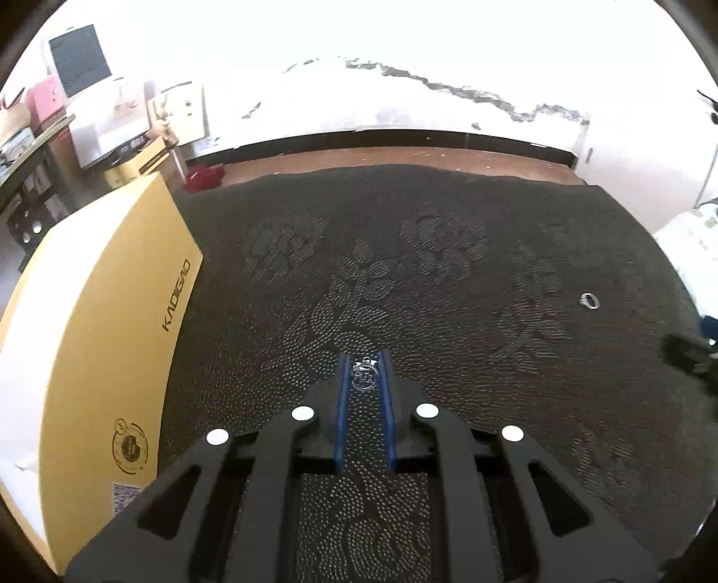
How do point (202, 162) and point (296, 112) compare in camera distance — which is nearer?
point (296, 112)

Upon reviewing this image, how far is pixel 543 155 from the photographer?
128.6 centimetres

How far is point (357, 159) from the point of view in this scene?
4.181 ft

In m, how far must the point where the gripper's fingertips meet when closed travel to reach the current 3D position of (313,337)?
0.075

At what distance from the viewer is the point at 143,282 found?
0.157 meters

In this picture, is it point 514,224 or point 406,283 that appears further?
point 514,224

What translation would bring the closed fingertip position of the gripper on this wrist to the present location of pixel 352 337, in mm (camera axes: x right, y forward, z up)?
(-5, 65, 1)

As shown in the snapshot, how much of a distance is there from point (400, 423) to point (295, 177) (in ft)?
1.135

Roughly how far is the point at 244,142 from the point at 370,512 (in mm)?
1660

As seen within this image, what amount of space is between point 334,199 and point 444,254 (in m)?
0.141

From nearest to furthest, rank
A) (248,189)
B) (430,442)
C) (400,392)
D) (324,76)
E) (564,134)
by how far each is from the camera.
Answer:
1. (430,442)
2. (400,392)
3. (248,189)
4. (324,76)
5. (564,134)

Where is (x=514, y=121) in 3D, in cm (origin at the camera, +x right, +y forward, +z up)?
(87.9, 116.7, 95.8)

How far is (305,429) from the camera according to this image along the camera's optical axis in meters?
0.070

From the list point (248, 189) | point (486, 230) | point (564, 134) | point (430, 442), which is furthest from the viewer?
point (564, 134)

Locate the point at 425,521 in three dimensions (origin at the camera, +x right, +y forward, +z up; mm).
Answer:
(39, 115, -136)

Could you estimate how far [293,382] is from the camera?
0.577 ft

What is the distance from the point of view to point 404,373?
6.96 inches

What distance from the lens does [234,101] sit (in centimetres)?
109.5

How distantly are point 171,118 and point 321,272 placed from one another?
4.842 feet

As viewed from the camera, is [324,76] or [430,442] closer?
[430,442]

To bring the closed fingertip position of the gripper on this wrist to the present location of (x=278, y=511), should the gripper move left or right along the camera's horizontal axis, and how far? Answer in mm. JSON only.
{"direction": "left", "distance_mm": 16}

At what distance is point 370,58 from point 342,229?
1.271 meters

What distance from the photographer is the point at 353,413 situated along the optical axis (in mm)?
162

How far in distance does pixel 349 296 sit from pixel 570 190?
392 mm

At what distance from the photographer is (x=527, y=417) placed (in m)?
0.147

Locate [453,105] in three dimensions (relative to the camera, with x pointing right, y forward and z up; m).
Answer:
(0.492, 1.148, 0.973)

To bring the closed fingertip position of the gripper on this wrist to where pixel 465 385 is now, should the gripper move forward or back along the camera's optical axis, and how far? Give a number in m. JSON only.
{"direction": "forward", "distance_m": 0.037}
